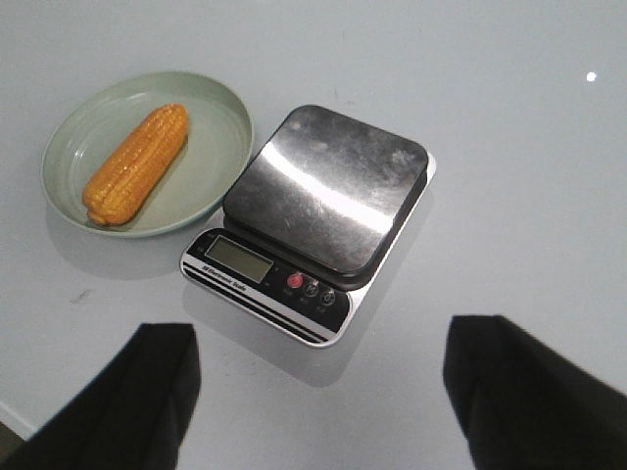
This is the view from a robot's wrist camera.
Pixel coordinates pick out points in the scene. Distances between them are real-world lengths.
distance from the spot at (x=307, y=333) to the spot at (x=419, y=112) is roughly 0.267 meters
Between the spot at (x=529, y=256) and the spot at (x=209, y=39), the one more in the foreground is the spot at (x=529, y=256).
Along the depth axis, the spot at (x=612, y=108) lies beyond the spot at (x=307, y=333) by 0.132 meters.
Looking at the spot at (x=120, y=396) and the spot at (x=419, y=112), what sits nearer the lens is the spot at (x=120, y=396).
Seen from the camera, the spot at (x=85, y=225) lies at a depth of 0.419 meters.
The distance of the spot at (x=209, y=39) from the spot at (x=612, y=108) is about 0.443 meters.
